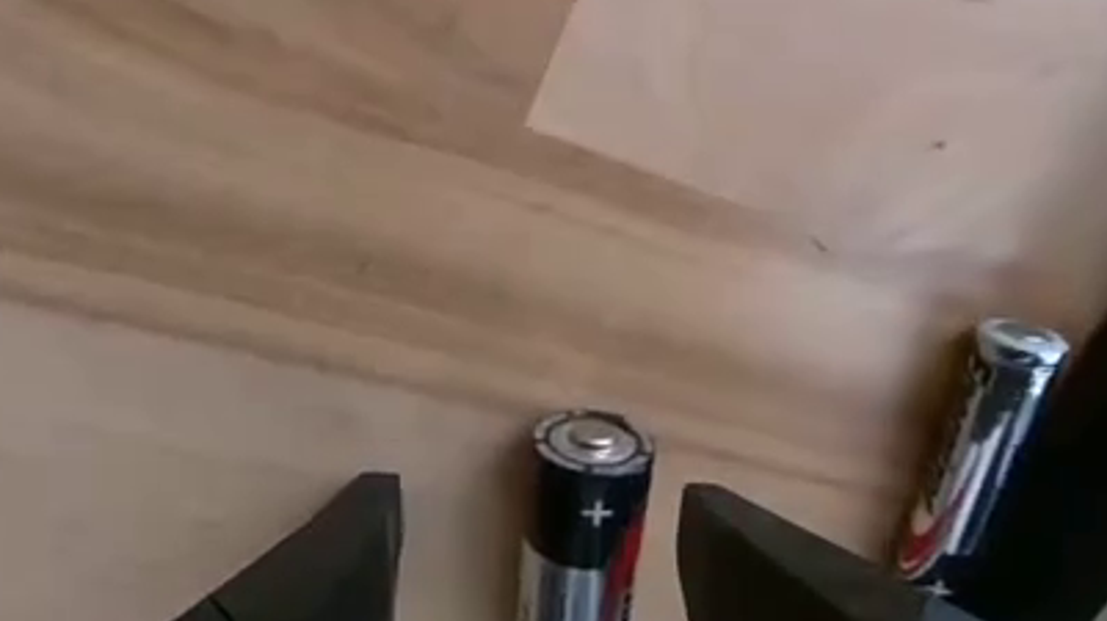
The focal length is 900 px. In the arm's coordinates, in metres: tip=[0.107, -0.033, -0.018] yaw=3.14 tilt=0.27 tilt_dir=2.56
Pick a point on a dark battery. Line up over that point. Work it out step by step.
Dark battery: at (581, 594)
Where the gripper would land: (540, 524)
Offset right in the image ≈ 0.004 m
Offset up in the image ≈ -0.006 m
Image right, in the arm's axes = (cos(yaw), sin(yaw)) = (cos(3.14), sin(3.14)) = (-1.000, 0.002)
Image up, in the arm's axes = (-sin(yaw), cos(yaw)) = (-0.002, -1.000)
Move = offset right × image right + offset up × image up = 0.004 × (-1.000, 0.002) + (-0.006) × (-0.002, -1.000) = (-0.004, 0.006) m
Target = tip + move = (0.107, -0.033) + (-0.004, 0.006) = (0.103, -0.027) m
Distance to move = √((-0.004)² + 0.006²) = 0.007 m
Lined up to begin with (within 0.02 m)? 0.007 < 0.02, so yes
